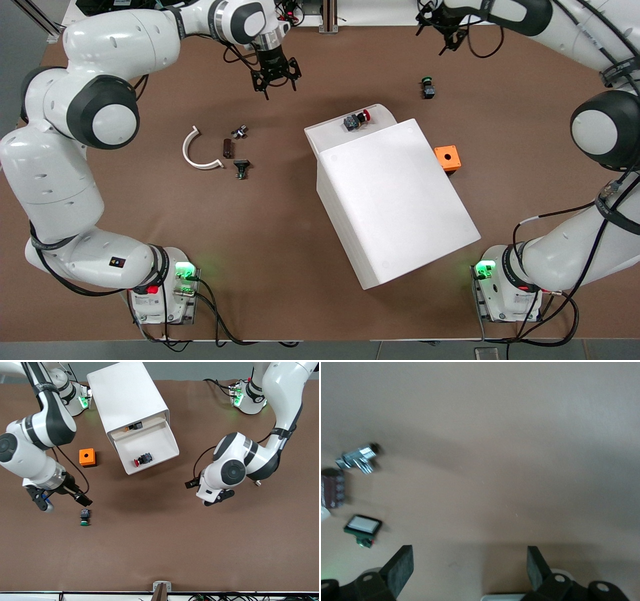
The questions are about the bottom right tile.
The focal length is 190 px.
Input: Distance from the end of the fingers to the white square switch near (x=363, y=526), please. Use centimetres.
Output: 25.2 cm
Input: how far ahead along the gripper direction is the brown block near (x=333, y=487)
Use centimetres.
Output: 13.3 cm
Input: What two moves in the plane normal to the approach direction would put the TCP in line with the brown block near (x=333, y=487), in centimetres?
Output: left by 21.8 cm / up by 4.4 cm
